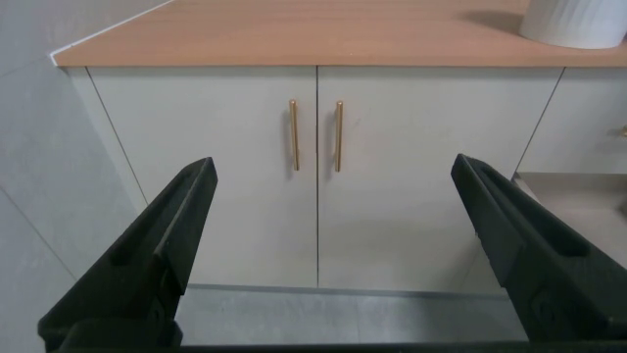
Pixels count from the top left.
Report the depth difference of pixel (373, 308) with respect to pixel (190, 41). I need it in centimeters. 40.7 cm
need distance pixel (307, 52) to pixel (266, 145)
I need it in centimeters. 19.3 cm
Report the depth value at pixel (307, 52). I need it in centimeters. 50.9 cm
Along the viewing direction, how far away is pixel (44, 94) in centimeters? 52.0 cm
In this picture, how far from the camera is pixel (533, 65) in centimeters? 49.2 cm
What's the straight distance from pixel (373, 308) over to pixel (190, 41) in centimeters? 86.4 cm
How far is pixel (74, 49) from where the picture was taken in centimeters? 54.7 cm
